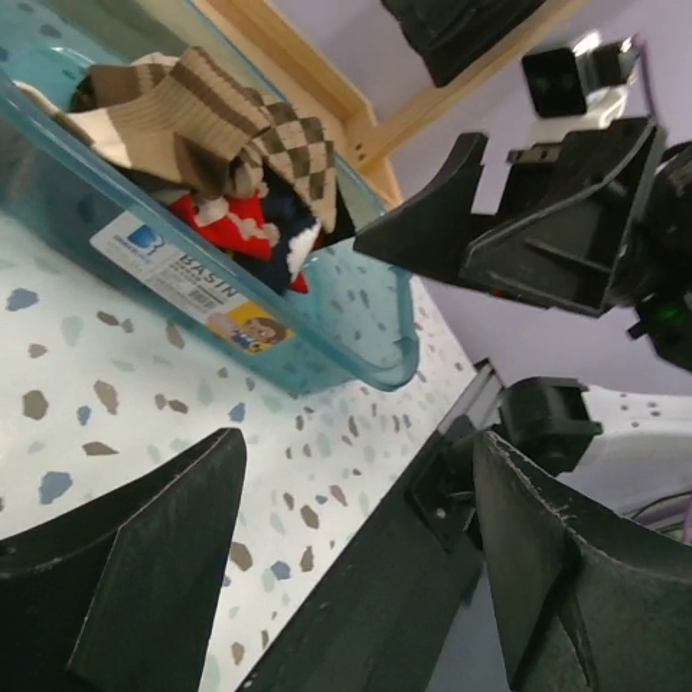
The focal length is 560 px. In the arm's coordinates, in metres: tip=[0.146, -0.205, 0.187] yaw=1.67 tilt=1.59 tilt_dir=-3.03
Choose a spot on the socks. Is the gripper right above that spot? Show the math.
Socks: at (228, 123)
Where the gripper would land: (35, 605)
Error right in the picture ≈ -0.030 m (as if seen from straight overhead; perspective puts the point's pixel right of the landing spot)
Error up in the picture ≈ 0.275 m
Picture right, in the arm's axes = (cos(yaw), sin(yaw)) = (cos(1.67), sin(1.67)) = (-0.099, 0.995)
Picture up, in the arm's axes = (-sin(yaw), cos(yaw)) = (-0.995, -0.099)
Move = error right · picture right + error up · picture up = -0.030 · (-0.099, 0.995) + 0.275 · (-0.995, -0.099) = (-0.271, -0.057) m
Goal = tip + move = (0.146, -0.205) + (-0.271, -0.057) = (-0.125, -0.262) m
Length of the move = √((-0.271)² + (-0.057)²) = 0.277 m
Lined up (within 0.02 m)? 0.277 ≥ 0.02, so no
